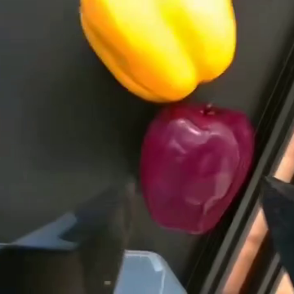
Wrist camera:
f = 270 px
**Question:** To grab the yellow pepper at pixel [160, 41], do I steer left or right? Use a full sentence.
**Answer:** Relative to the end effector, the yellow pepper at pixel [160, 41] falls on the left.

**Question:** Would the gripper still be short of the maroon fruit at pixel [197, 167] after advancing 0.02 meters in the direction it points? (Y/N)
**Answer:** Y

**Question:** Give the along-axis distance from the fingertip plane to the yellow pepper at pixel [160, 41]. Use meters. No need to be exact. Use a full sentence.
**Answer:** In the gripper's forward direction, the gap from the tips to the yellow pepper at pixel [160, 41] measures 0.04 meters.

